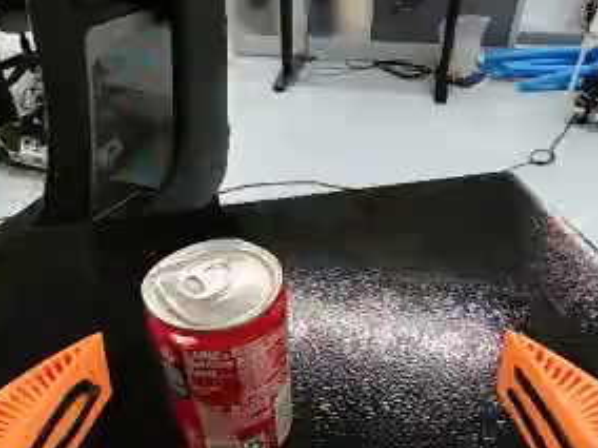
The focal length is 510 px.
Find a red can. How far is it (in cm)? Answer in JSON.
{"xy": [217, 367], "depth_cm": 19.4}
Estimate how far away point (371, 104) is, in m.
2.75
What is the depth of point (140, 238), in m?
0.40
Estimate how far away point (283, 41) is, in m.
2.88
